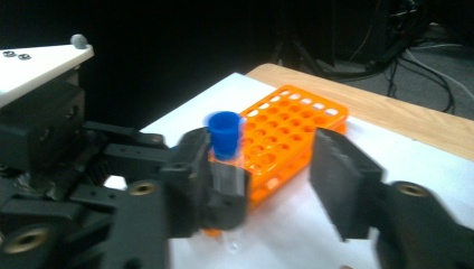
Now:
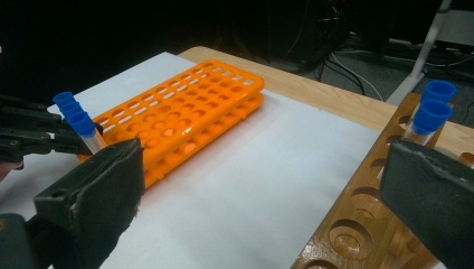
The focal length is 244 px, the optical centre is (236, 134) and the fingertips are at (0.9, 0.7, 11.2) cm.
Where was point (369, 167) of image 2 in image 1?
out of view
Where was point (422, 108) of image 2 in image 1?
out of view
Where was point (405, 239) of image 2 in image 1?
out of view
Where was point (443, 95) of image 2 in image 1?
out of view
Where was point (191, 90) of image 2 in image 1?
[270, 120]
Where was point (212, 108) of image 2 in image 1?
[296, 141]
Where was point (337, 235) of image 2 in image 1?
out of view
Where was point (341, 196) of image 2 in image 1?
out of view
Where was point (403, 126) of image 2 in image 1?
out of view
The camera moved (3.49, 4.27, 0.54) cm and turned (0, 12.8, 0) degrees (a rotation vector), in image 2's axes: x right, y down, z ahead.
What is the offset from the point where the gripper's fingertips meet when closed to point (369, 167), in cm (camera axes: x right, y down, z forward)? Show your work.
Same point in image 1: out of view, so can't triangulate
Estimated depth ≈ 16.9 cm
Right of the camera = (x − centre x) × depth / focal length = (369 − 236) × 16.9 / 244 = 9.2 cm
Down from the camera = (y − centre y) × depth / focal length = (167 − 134) × 16.9 / 244 = 2.3 cm
Offset = (right, down, depth) − fingertips = (9.2, 2.3, 16.9) − (0.9, 0.7, 11.2) = (8.3, 1.6, 5.7) cm
If I closed now, would that point be between the fingertips? no
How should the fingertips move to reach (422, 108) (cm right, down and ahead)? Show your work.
Same point in image 1: out of view, so can't triangulate
Estimated depth ≈ 15.0 cm
Right of the camera = (x − centre x) × depth / focal length = (422 − 236) × 15.0 / 244 = 11.4 cm
Down from the camera = (y − centre y) × depth / focal length = (108 − 134) × 15.0 / 244 = -1.6 cm
Offset = (right, down, depth) − fingertips = (11.4, -1.6, 15.0) − (0.9, 0.7, 11.2) = (10.5, -2.3, 3.8) cm
If I closed now, would that point be between the fingertips? no
